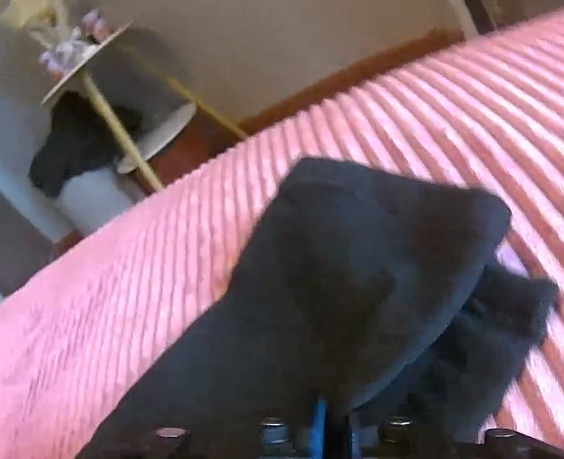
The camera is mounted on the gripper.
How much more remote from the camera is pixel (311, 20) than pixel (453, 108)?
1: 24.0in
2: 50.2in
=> 2: 50.2in
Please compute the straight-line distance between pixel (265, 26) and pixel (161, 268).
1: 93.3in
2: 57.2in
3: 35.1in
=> 2: 57.2in
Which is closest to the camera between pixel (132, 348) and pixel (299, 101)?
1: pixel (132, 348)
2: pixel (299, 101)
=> 1: pixel (132, 348)
